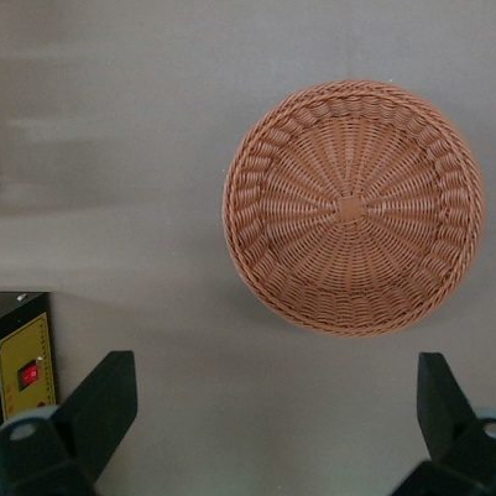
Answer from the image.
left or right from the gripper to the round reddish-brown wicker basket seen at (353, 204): right
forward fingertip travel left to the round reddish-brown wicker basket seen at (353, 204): 42 centimeters
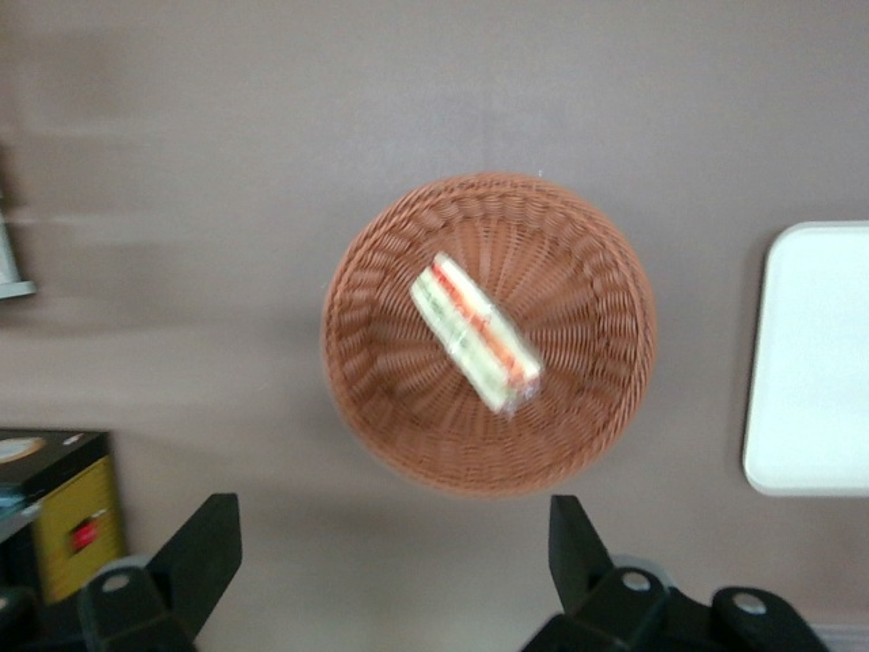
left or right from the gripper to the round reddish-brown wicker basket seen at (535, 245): right
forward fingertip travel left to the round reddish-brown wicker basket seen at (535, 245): 34 centimeters
